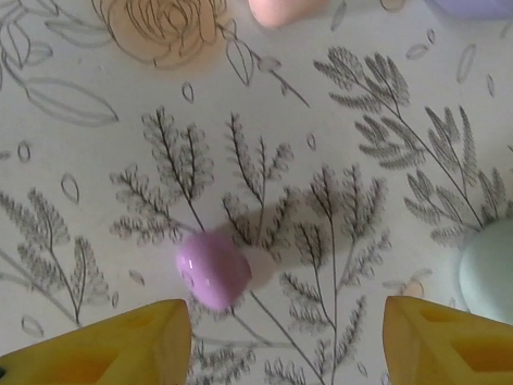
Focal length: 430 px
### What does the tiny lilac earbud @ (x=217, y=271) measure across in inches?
0.7

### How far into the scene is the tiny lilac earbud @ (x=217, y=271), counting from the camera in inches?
4.2

